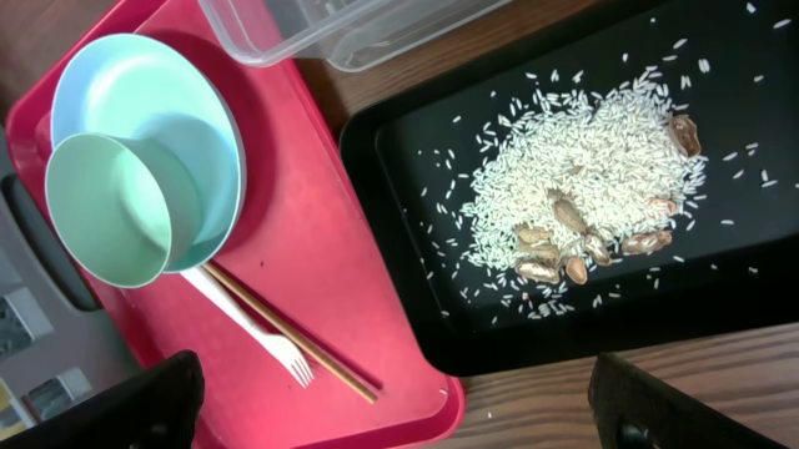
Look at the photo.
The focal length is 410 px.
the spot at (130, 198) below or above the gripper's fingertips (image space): above
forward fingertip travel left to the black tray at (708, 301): 0.133 metres
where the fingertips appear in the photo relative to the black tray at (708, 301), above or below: below
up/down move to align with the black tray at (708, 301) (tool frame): down: 0.074 metres
